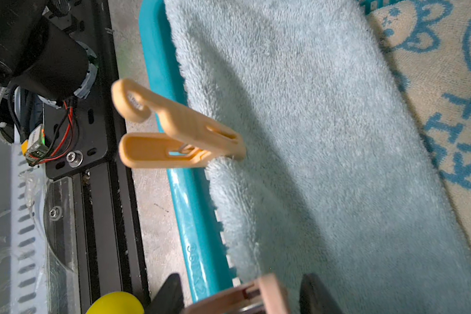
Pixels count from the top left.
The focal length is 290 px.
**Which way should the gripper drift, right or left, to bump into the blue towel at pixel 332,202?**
Right

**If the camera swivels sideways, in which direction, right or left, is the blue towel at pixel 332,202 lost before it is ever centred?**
Left

